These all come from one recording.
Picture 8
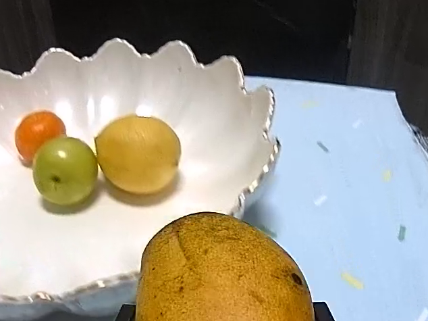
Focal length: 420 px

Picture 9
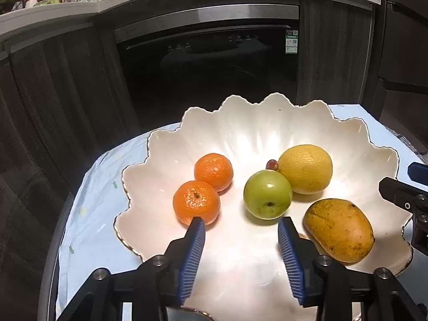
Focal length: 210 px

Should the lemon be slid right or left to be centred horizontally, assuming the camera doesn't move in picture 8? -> right
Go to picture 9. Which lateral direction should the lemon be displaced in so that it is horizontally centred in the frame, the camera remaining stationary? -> left
